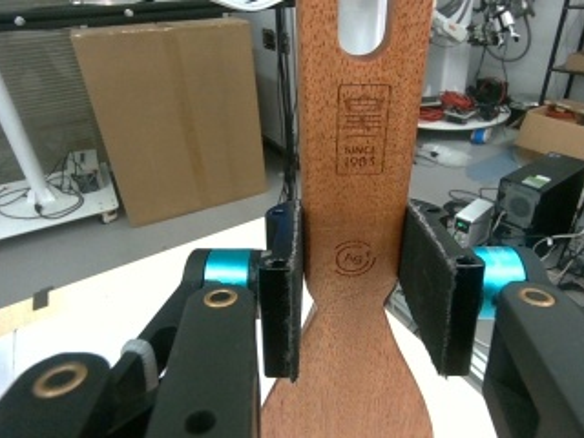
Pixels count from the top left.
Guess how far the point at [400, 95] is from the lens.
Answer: 82 mm
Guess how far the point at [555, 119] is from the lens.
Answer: 2099 mm
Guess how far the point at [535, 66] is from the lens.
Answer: 2713 mm
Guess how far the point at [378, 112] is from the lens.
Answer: 83 mm
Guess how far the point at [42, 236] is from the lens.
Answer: 1990 mm
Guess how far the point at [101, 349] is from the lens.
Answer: 541 mm
